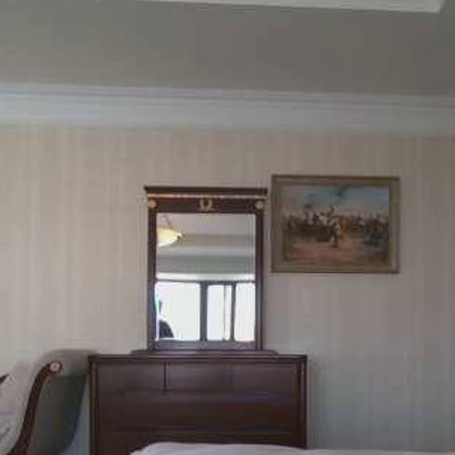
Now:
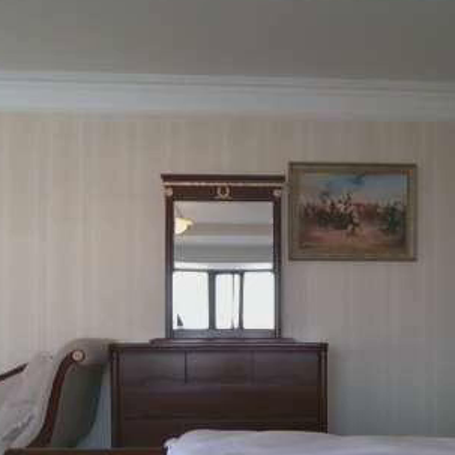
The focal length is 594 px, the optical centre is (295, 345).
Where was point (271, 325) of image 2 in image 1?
[251, 336]
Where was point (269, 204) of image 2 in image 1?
[252, 217]
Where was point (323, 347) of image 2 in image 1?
[303, 359]
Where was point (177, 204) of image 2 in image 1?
[162, 216]
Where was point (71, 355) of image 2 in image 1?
[48, 366]
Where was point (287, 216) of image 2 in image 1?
[270, 229]
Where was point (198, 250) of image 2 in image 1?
[181, 261]
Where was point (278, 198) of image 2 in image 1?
[261, 211]
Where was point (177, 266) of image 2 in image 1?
[160, 277]
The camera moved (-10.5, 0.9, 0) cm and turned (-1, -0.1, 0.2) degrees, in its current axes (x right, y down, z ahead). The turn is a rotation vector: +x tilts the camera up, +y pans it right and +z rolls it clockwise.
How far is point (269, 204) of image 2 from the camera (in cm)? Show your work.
Same point in image 1: (252, 217)
Lens distortion: small
Corrected for the turn = (252, 217) rotated by (1, 0.1, -0.2) degrees = (252, 206)
Shift in x = 252 - 269 = -17 px
Pixels from centre = 252 - 295 = -43 px
Depth = (focal length * move right - pixels from centre * move ahead) / shift = (594 * (-10.5) - (-43) * 0) / (-17) = (-6237 - 0) / (-17) = -6237 / (-17) = 366.9 cm
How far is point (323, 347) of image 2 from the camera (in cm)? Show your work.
Same point in image 1: (303, 359)
Lens distortion: small
Corrected for the turn = (303, 359) rotated by (1, 0.1, -0.2) degrees = (304, 349)
Shift in x = 304 - 323 = -19 px
Pixels from centre = 304 - 295 = 9 px
Depth = (focal length * move right - pixels from centre * move ahead) / shift = (594 * (-10.5) - 9 * 0) / (-19) = (-6237 - 0) / (-19) = -6237 / (-19) = 328.3 cm
